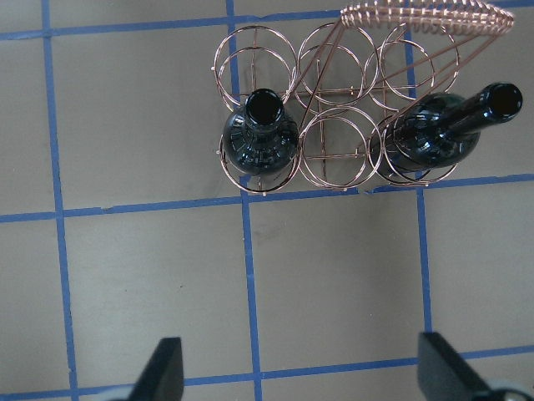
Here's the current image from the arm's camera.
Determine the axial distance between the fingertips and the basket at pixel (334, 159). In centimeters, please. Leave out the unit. 36.8
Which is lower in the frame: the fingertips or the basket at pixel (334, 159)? The fingertips.
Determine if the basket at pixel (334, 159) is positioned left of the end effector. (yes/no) No.
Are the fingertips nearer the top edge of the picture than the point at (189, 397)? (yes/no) Yes.
